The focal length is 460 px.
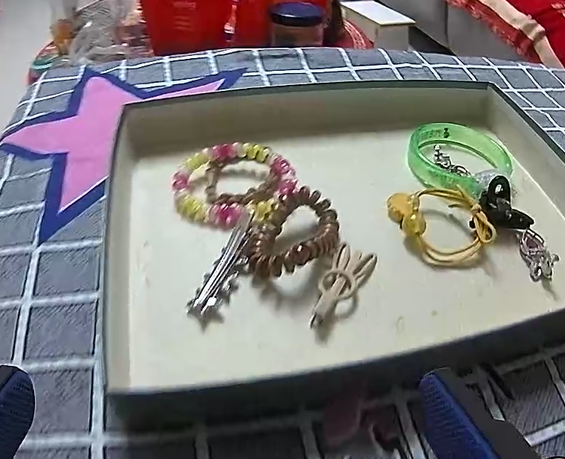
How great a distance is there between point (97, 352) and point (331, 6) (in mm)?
914

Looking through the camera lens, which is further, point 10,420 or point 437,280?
point 437,280

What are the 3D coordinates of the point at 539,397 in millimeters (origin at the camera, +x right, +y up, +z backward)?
(126, -78, -186)

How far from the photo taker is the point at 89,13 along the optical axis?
2.237 feet

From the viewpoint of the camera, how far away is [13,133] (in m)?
0.323

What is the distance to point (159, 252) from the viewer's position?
241 mm

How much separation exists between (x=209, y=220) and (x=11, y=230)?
0.415 feet

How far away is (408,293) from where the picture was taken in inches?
8.86

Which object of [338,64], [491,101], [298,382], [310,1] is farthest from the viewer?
[310,1]

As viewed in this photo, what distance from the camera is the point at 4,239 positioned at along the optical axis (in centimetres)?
24.4

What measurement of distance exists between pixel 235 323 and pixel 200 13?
0.602m

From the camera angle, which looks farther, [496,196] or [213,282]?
[496,196]

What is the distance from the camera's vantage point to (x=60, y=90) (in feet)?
1.254

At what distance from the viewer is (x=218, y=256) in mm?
240

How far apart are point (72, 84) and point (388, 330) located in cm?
36.0

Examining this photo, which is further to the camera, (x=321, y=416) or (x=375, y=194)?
(x=375, y=194)

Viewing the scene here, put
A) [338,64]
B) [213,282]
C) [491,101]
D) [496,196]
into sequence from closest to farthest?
[213,282] < [496,196] < [491,101] < [338,64]

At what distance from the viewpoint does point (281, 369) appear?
195mm

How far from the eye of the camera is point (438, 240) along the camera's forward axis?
25.2cm

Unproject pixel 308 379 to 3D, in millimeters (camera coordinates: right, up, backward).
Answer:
(10, -54, -161)

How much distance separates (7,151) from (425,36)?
174.0 cm

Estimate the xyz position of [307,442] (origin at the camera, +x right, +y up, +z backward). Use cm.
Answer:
(1.2, -8.6, -17.2)

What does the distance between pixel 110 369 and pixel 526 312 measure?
204mm
